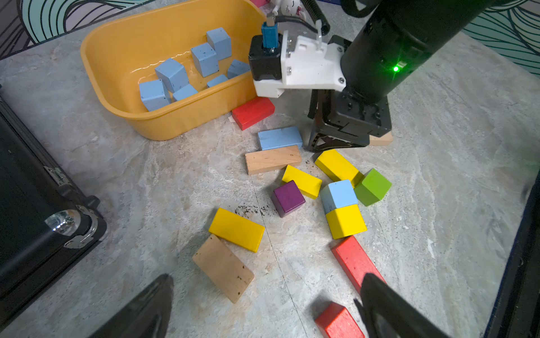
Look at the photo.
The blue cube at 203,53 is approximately 4cm in width.
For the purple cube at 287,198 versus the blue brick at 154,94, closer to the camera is the purple cube.
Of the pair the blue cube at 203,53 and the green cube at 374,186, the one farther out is the blue cube.
